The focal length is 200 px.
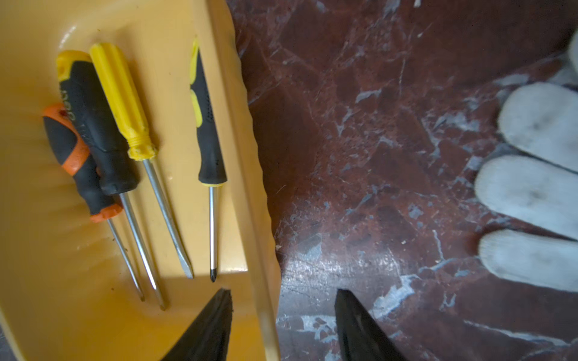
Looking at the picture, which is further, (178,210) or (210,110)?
(178,210)

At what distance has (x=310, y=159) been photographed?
13.4cm

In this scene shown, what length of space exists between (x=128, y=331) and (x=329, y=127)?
21.1 centimetres

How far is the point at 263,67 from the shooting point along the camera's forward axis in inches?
5.09

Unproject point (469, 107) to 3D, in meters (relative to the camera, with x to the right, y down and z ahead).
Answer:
(0.105, -0.039, 0.113)

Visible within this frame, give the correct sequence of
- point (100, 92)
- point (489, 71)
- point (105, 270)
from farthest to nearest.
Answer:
1. point (105, 270)
2. point (100, 92)
3. point (489, 71)

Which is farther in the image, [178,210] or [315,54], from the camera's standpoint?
[178,210]

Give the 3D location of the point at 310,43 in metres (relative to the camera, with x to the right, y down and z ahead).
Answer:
(0.016, -0.077, 0.122)

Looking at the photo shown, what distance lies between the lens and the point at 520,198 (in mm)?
112

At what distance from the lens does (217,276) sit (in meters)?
0.163

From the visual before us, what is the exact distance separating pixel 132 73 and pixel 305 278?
0.187 m

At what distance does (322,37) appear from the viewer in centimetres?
12.0

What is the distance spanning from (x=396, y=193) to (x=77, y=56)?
21.5cm

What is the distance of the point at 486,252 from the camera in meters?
0.118

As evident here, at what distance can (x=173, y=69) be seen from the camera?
139 mm

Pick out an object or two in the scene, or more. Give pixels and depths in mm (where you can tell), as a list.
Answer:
- white work glove [538,194]
- yellow storage box [162,31]: 136 mm

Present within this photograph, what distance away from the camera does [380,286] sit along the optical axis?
14.1cm
